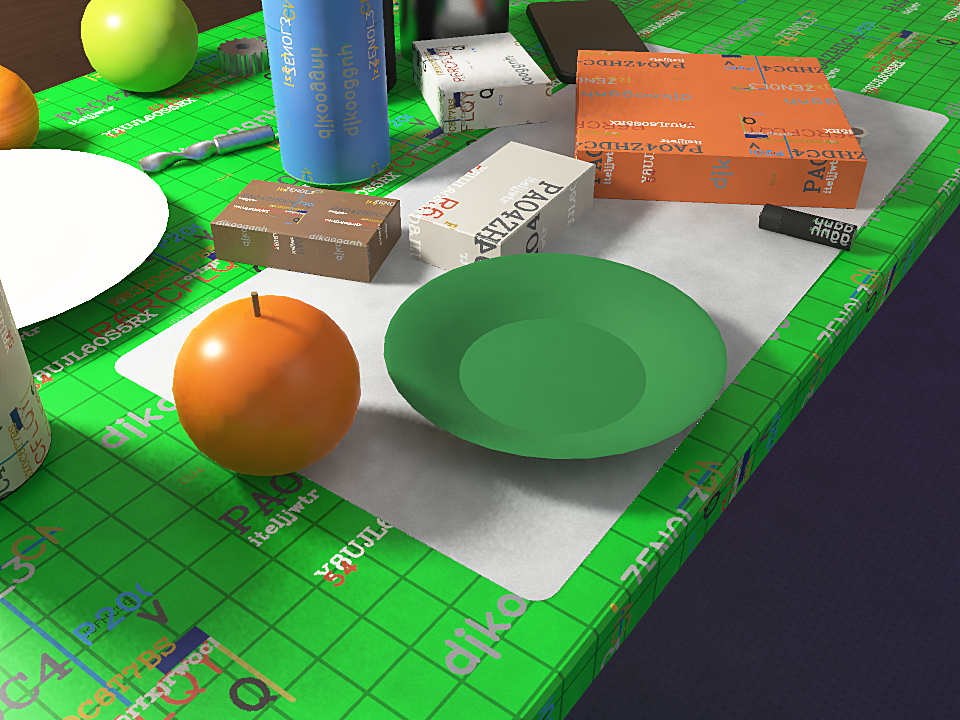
Estimate depth: the gear near (243, 56).
A. 73.2 cm B. 252.5 cm C. 135.9 cm
Answer: A. 73.2 cm
I want to know how far the plate near (555, 355) is from the camera.
A. 95.5 cm B. 47.0 cm
Answer: B. 47.0 cm
What's the camera's distance to the battery near (807, 227)?
A. 55.1 cm B. 35.2 cm
Answer: A. 55.1 cm
Need depth of the point at (329, 102) from the camera.
A. 120.2 cm B. 535.6 cm C. 253.7 cm D. 56.9 cm
Answer: D. 56.9 cm
Depth estimate for the point at (74, 326), please.
A. 30.1 cm B. 18.3 cm C. 49.4 cm
Answer: C. 49.4 cm
Estimate the distance from the camera to the box near (308, 230).
A. 52.1 cm B. 29.8 cm C. 17.1 cm D. 9.8 cm
Answer: A. 52.1 cm
how much further is the point at (867, 506) than the point at (904, 202) from the cam
A. 85.0 cm B. 179.7 cm C. 40.2 cm
Answer: A. 85.0 cm
